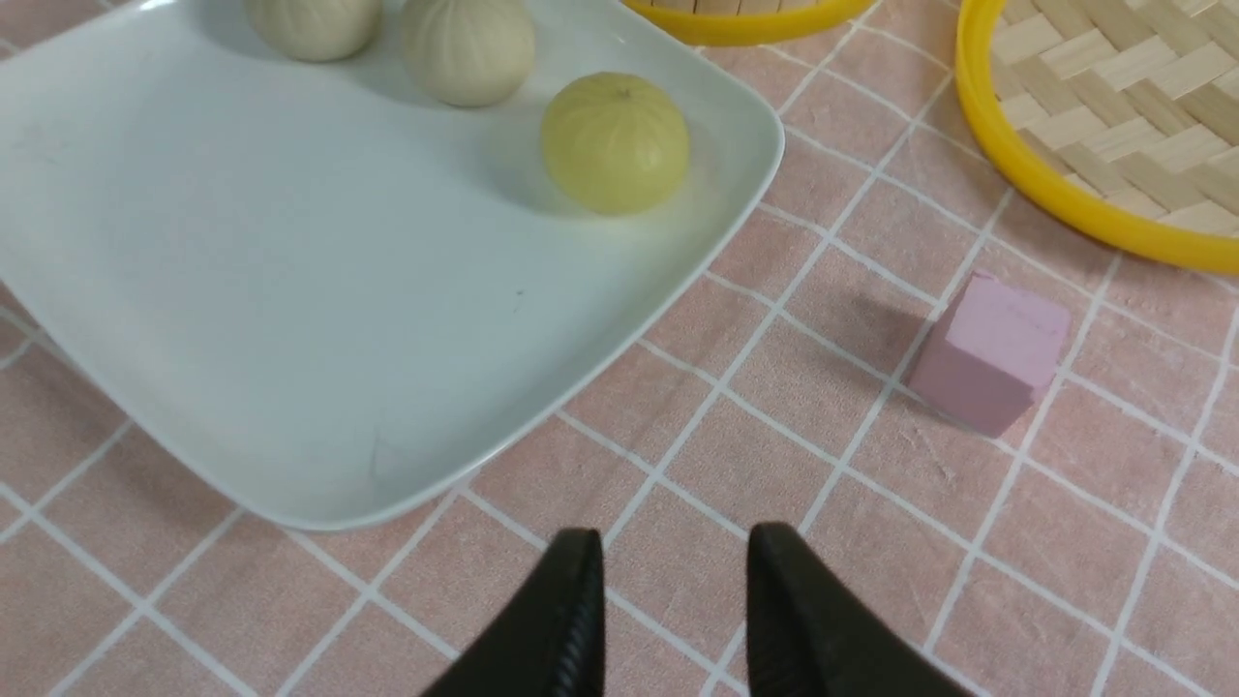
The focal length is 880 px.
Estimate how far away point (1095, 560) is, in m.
0.280
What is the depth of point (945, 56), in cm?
39.1
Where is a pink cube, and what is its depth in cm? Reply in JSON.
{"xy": [987, 364], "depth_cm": 27.4}
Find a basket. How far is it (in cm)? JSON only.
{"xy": [750, 30], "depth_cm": 37.7}
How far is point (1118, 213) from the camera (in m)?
0.324
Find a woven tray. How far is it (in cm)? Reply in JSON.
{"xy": [1107, 75], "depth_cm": 37.7}
